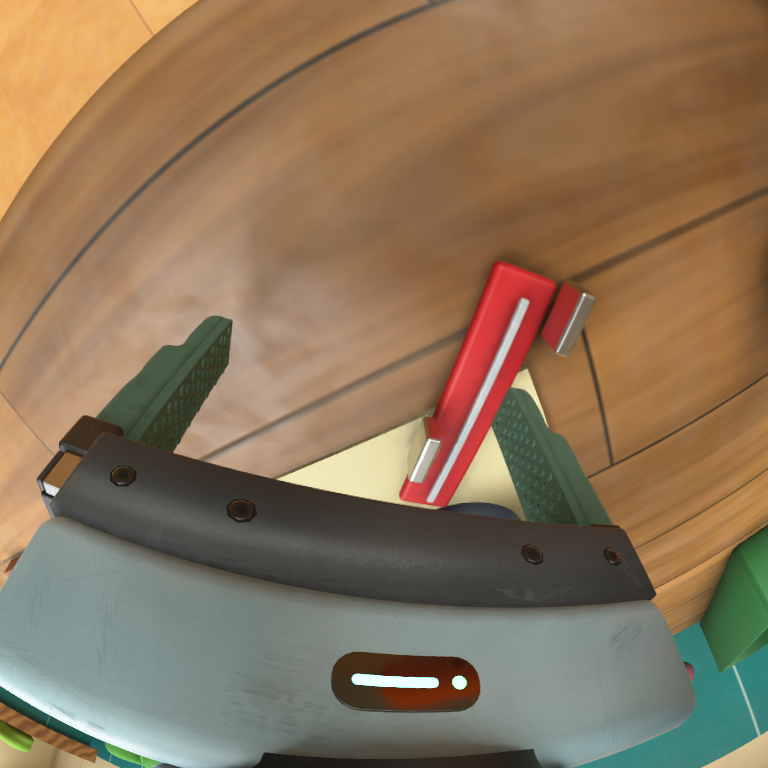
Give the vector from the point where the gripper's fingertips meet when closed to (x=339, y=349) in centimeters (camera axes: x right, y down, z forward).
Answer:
(-1.5, -1.2, 2.3)

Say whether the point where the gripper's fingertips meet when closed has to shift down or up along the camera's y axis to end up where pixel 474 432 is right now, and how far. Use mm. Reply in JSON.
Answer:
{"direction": "down", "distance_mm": 27}

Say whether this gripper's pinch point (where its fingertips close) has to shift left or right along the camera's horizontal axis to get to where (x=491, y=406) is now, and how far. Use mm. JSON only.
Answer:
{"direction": "right", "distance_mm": 56}

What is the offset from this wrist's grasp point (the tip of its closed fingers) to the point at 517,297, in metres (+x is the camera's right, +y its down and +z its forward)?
(0.060, -0.032, 0.002)

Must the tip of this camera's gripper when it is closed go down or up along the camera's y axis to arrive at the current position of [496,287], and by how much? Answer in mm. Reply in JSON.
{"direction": "up", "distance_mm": 35}

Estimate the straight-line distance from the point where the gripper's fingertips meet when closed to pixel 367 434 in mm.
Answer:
57

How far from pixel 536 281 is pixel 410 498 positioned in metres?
0.133

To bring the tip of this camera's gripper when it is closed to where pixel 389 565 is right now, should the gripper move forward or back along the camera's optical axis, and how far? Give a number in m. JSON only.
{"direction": "back", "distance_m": 0.097}

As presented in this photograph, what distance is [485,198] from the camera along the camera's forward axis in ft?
0.463

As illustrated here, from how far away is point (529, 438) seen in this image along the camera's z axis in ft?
0.429

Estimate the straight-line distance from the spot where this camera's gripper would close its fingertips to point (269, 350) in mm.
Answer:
54

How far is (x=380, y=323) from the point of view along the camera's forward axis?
170 millimetres

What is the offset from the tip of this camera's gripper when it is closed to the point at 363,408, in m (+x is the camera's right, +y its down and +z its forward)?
(-0.005, 0.015, 0.040)

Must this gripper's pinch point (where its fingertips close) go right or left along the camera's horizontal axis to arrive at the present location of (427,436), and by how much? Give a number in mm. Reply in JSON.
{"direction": "right", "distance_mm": 24}

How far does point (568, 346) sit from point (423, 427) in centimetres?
7.2

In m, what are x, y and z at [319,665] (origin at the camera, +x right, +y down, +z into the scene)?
(-0.008, 0.033, 0.038)

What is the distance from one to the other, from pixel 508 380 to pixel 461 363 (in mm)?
25

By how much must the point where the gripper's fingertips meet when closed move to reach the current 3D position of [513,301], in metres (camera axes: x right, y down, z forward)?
(0.059, -0.031, 0.003)

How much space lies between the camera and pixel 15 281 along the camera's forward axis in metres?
0.148

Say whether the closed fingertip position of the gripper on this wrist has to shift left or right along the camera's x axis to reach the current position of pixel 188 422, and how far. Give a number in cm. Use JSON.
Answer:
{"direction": "left", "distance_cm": 5.4}
